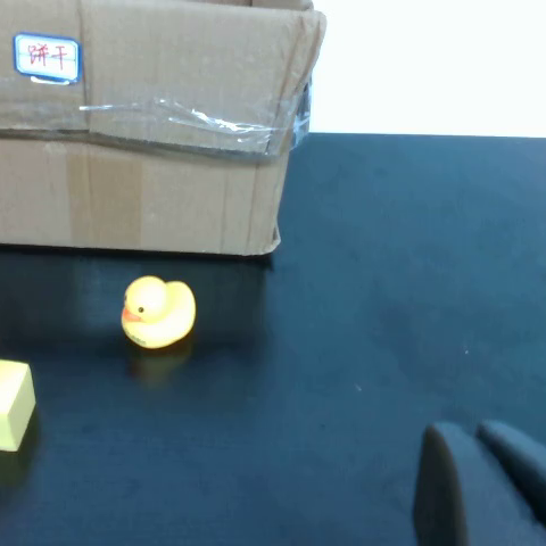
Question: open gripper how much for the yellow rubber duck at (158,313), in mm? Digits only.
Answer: 48

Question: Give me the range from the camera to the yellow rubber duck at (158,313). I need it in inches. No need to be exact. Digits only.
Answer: 17

